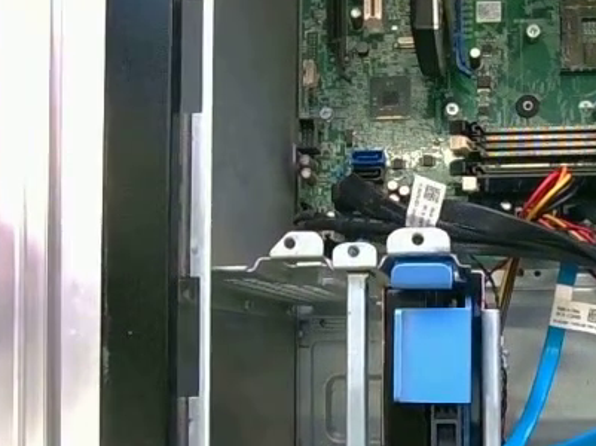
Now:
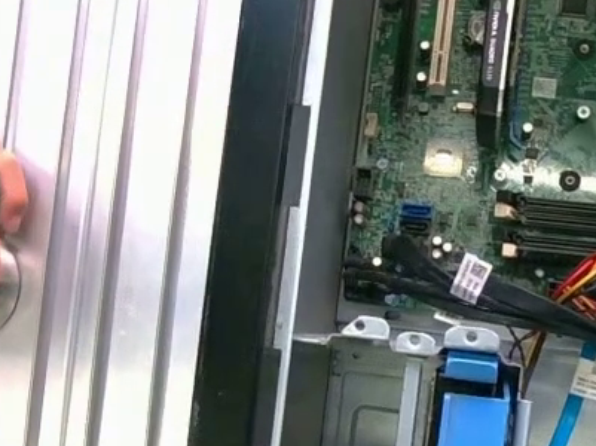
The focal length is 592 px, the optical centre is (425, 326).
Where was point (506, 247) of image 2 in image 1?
[466, 181]
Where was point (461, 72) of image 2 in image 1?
[398, 6]
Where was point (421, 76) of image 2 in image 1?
[355, 13]
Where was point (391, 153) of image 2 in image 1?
[334, 101]
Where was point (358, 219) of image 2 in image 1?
[306, 173]
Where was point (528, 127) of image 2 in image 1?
[475, 52]
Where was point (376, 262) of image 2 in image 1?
[330, 215]
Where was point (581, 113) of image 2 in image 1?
[531, 32]
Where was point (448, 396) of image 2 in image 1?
[398, 311]
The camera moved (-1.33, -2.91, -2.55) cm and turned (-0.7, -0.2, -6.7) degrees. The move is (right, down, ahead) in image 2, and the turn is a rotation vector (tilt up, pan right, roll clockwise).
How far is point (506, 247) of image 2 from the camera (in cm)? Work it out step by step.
Match in image 1: (466, 181)
Lens distortion: small
With the camera's turn undone = (466, 181) rotated by (0.7, 0.2, 6.7) degrees = (485, 179)
Parallax in y = 179 - 247 = -68 px
Pixels from centre = 179 - 326 = -147 px
Depth = (focal length * move down - pixels from centre * move ahead) / parallax = (592 * (-2.91) - (-147) * (-2.55)) / (-68) = (-1722.72 - 374.85) / (-68) = -2097.57 / (-68) = 30.8 cm
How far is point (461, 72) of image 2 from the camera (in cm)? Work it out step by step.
Match in image 1: (398, 6)
Lens distortion: small
With the camera's turn undone = (398, 6) rotated by (0.7, 0.2, 6.7) degrees = (438, -4)
Parallax in y = -4 - 72 = -76 px
Pixels from centre = -4 - 326 = -330 px
Depth = (focal length * move down - pixels from centre * move ahead) / parallax = (592 * (-2.91) - (-330) * (-2.55)) / (-76) = (-1722.72 - 841.5) / (-76) = -2564.22 / (-76) = 33.7 cm
